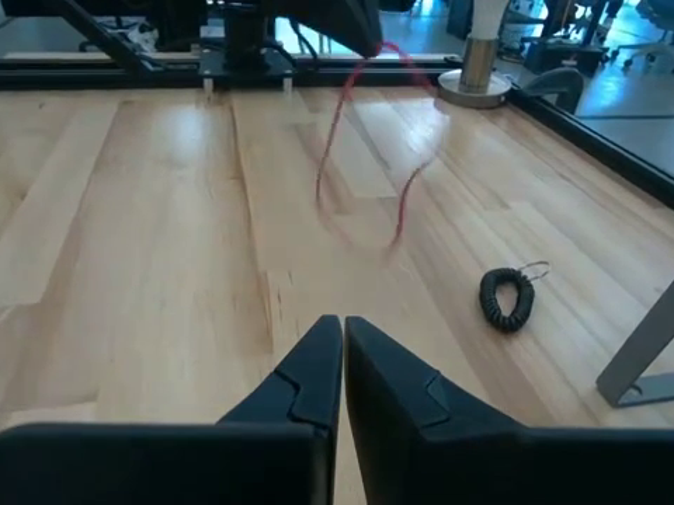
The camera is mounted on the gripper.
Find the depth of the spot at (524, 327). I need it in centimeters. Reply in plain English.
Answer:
From the lens, the spot at (524, 327) is about 29.5 cm away.
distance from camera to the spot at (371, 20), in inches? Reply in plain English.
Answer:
In camera coordinates, the spot at (371, 20) has a depth of 11.9 in.
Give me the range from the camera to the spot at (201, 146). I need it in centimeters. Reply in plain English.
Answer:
From the viewpoint of this photo, the spot at (201, 146) is 46.4 cm away.
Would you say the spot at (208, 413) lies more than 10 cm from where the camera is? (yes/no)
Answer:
Yes.
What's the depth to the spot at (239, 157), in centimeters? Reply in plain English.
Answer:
The camera is separated from the spot at (239, 157) by 45.1 cm.
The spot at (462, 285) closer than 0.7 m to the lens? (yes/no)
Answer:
Yes.
